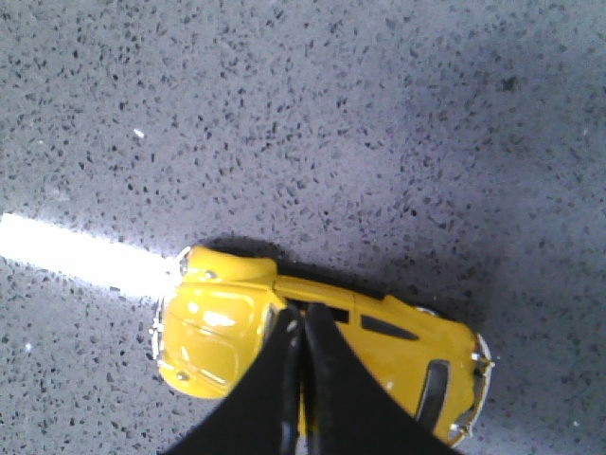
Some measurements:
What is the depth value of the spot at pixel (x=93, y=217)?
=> 167 mm
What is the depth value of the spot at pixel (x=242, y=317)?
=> 141 mm
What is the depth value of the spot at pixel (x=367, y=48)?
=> 163 mm
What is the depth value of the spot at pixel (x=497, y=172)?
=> 163 mm
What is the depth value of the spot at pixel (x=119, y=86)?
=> 165 mm
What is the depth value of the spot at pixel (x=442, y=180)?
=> 164 mm
